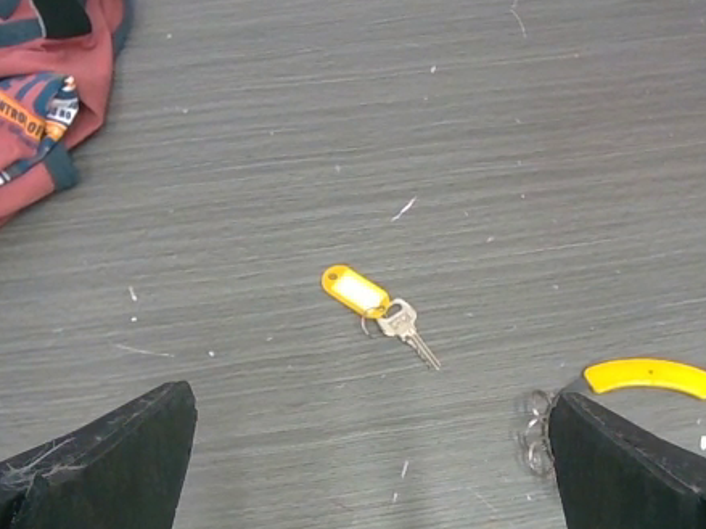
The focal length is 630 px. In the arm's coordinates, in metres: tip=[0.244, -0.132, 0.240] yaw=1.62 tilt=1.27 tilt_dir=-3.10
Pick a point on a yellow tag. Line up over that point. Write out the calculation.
Yellow tag: pixel (359, 295)
Going straight down, the gripper lands at: (361, 510)
Error right in the image: about -0.004 m
Error up in the image: about 0.130 m
Image right, in the arm's axes = (cos(yaw), sin(yaw)) = (cos(1.62), sin(1.62)) = (-0.049, 0.999)
Image up, in the arm's axes = (-sin(yaw), cos(yaw)) = (-0.999, -0.049)
Move = error right * image right + error up * image up = -0.004 * (-0.049, 0.999) + 0.130 * (-0.999, -0.049) = (-0.130, -0.010) m
Goal = tip + move = (0.244, -0.132) + (-0.130, -0.010) = (0.114, -0.142) m
Distance to move = sqrt((-0.130)^2 + (-0.010)^2) = 0.130 m
Lined up already (within 0.02 m)? 0.130 >= 0.02, so no
